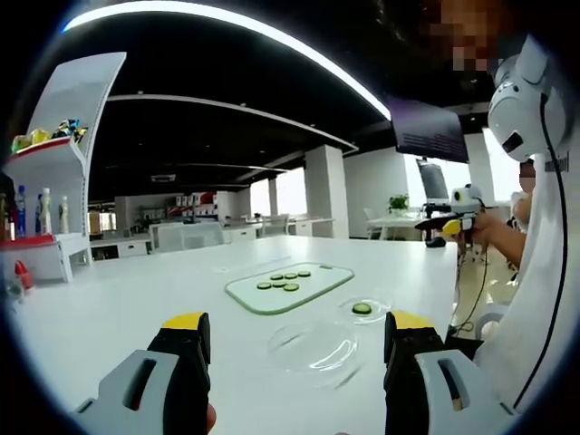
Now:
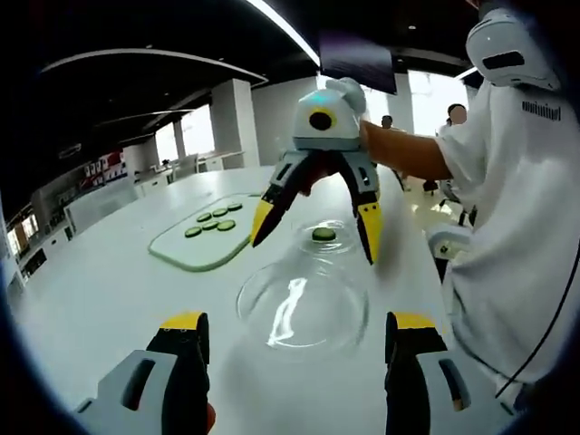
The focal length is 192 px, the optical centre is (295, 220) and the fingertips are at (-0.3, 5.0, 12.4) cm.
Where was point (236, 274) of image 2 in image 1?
[283, 322]
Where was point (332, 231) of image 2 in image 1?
[369, 307]
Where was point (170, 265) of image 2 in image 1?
[239, 305]
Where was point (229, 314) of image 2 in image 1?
[265, 345]
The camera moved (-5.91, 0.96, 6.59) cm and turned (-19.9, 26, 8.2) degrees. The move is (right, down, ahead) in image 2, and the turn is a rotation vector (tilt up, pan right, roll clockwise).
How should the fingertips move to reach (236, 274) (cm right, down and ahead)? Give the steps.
Same point in image 1: (283, 322)
Lens distortion: too large to triangulate
Depth by eye: about 20.5 cm
Right of the camera: about -6.8 cm
Down from the camera: about 6.0 cm
From the fingertips = (right, down, depth) - fingertips = (-6.8, 6.0, 20.5) - (-0.3, 5.0, 12.4) = (-6.5, 1.0, 8.1) cm
Between the fingers? no
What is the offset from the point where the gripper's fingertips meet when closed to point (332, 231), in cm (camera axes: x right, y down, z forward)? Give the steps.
Same point in image 1: (369, 307)
Lens distortion: too large to triangulate
Depth by eye: about 26.0 cm
Right of the camera = (x - centre x) * depth / focal length = (332 - 295) * 26.0 / 192 = 5.0 cm
Down from the camera = (y - centre y) * depth / focal length = (231 - 220) * 26.0 / 192 = 1.5 cm
From the fingertips = (right, down, depth) - fingertips = (5.0, 1.5, 26.0) - (-0.3, 5.0, 12.4) = (5.3, -3.5, 13.6) cm
Between the fingers? no
